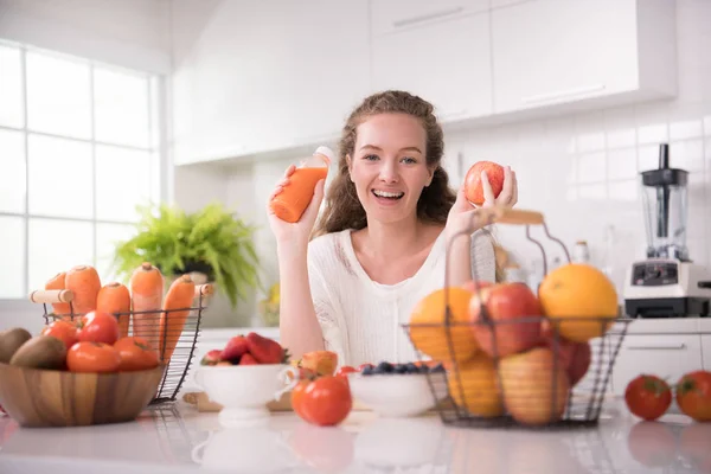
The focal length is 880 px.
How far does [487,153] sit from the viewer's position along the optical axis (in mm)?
4023

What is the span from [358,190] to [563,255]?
1740mm

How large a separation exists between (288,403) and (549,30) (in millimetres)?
2459

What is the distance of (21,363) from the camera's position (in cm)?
123

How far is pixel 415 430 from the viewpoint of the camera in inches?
43.4

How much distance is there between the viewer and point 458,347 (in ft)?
3.37

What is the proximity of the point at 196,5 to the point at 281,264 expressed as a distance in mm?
2971

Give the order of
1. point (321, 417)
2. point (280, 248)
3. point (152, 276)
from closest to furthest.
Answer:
point (321, 417) → point (152, 276) → point (280, 248)

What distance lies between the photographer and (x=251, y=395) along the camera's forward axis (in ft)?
4.07

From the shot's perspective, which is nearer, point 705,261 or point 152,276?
point 152,276

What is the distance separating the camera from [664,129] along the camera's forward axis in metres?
3.54

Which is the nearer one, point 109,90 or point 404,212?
point 404,212

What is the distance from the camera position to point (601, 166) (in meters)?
3.70

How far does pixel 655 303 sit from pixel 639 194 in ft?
2.19

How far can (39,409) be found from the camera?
4.09ft

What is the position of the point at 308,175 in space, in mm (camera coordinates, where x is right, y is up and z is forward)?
(-96, 125, 1808)

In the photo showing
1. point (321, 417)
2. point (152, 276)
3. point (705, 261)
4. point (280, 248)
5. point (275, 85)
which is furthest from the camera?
point (275, 85)

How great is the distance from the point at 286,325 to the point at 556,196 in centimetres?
202

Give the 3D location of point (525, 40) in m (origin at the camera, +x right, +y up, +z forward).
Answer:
(0.68, 0.78, 3.52)

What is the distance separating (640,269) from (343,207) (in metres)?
1.21

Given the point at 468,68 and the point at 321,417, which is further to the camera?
the point at 468,68

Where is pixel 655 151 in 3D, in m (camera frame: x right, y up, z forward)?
(1.21, 0.35, 3.56)

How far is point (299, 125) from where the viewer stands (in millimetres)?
4281
